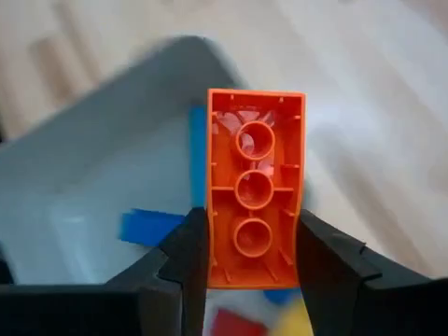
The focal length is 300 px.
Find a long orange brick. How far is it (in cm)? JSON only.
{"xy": [254, 187], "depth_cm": 10.0}
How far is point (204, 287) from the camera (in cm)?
9.2
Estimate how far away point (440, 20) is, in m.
0.234
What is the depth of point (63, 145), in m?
0.210
